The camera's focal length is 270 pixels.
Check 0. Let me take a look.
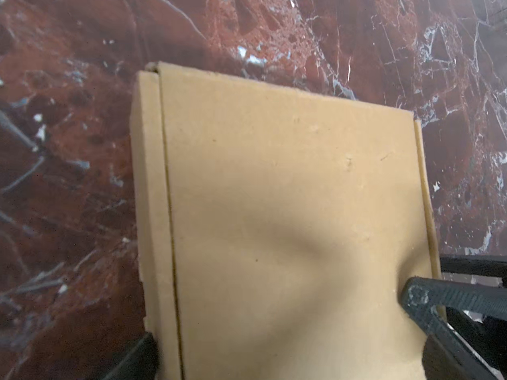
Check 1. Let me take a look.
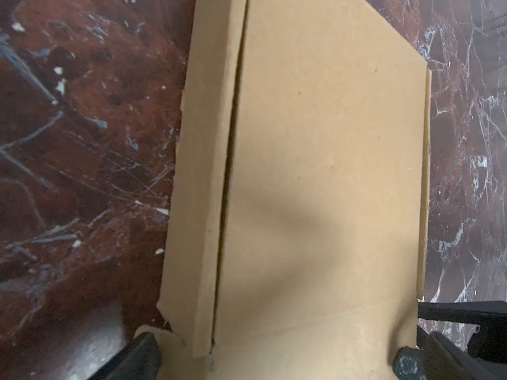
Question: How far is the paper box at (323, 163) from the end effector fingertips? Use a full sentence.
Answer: The paper box at (323, 163) lies roughly 2.9 in from the fingertips.

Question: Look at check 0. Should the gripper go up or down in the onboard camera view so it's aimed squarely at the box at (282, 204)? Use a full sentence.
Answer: For pointing at the box at (282, 204), the required shift in the wrist image is up.

